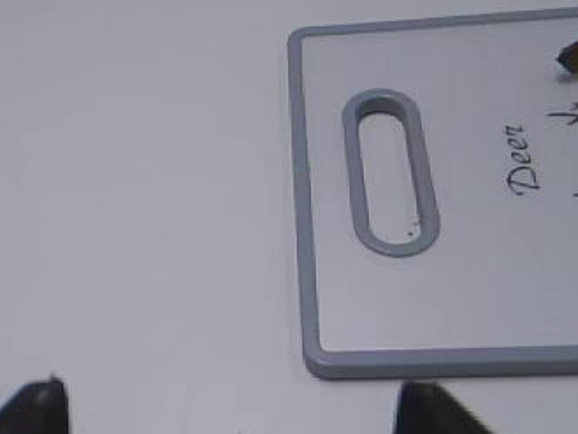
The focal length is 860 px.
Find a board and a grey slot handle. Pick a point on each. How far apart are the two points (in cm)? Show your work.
Board: pixel (556, 241), depth ≈ 39.5 cm
Grey slot handle: pixel (369, 102), depth ≈ 46.6 cm
Gap in the image plane ≈ 10.2 cm
Depth gap = 46.6 - 39.5 = 7.1 cm
Distance = √(gap in the image plane² + depth gap²) = √(10.2² + 7.1²) = 12.4 cm
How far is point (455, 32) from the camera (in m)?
0.494
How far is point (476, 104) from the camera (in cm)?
45.6
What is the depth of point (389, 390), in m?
0.364
